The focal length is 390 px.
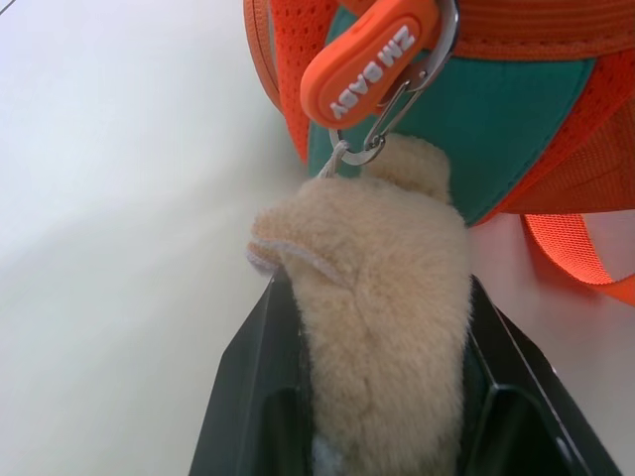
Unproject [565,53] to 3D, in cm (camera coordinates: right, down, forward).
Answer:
(4.1, -3.1, 6.4)

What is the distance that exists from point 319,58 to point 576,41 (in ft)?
0.137

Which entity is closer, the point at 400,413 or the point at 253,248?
the point at 400,413

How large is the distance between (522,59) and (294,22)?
0.134 feet

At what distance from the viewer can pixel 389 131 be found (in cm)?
7.4

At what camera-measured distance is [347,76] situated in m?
0.062

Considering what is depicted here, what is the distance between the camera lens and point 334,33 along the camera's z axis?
0.068m

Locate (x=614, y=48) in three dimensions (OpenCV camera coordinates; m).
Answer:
(0.048, -0.031, 0.063)

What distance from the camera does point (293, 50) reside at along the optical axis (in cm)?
7.6

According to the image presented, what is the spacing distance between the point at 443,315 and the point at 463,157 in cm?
3.5

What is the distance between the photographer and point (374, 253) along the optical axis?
6.5cm

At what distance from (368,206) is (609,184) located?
0.067 metres

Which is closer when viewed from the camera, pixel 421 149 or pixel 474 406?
pixel 474 406

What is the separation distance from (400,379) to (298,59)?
0.062m

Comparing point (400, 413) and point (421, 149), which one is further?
point (421, 149)

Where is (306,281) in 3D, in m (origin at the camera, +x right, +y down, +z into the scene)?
(-0.002, 0.007, 0.067)

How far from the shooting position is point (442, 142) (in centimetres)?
7.9

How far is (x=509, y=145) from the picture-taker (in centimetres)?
7.5

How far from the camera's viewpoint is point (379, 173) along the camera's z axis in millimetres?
80

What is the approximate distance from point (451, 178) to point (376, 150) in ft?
0.067

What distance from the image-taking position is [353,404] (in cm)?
5.8
